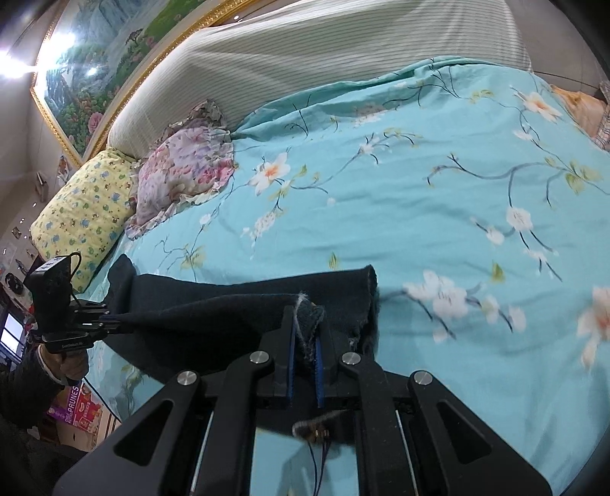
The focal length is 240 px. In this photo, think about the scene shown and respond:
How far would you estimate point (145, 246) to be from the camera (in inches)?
21.24

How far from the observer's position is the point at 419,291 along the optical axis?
0.148 m

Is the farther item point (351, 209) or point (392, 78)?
point (392, 78)

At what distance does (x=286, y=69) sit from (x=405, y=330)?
0.571 metres

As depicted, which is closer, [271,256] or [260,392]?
[260,392]

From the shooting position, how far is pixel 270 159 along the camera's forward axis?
1.550 ft

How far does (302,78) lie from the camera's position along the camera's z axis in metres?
0.442

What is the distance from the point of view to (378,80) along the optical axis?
391mm

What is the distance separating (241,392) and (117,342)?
1.272 feet

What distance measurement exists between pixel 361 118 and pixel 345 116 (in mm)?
37

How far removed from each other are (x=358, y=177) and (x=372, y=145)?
70 millimetres

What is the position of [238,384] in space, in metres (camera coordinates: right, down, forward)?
(-0.021, 0.044, 0.066)

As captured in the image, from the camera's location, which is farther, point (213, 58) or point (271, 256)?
point (213, 58)

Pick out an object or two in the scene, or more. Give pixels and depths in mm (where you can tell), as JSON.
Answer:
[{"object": "turquoise floral duvet", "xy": [381, 190], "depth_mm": 251}, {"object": "gold-framed landscape painting", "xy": [95, 57]}, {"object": "striped headboard", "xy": [305, 50], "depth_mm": 394}, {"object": "yellow patterned pillow", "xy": [84, 218]}, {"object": "pink floral pillow", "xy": [183, 175], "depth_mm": 530}]

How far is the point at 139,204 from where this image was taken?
61.0cm

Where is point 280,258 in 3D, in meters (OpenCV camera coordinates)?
(-0.025, 0.008, 0.264)

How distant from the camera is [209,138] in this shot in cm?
53.9

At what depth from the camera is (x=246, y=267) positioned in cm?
28.1
